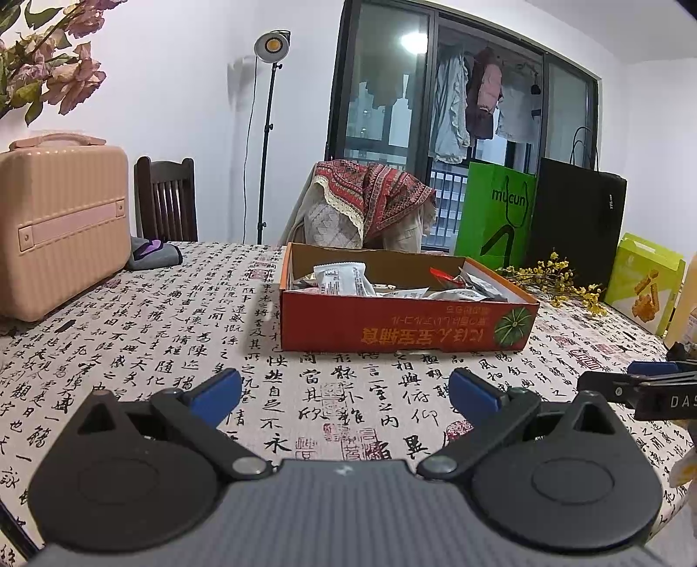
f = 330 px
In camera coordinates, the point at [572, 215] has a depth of 0.66 m.
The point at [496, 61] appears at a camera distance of 2.25 m.
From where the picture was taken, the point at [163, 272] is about 0.54 m away.
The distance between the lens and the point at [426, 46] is 1.77 m.
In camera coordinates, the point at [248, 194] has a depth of 1.81 m.
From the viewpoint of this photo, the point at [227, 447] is 0.07 m away.
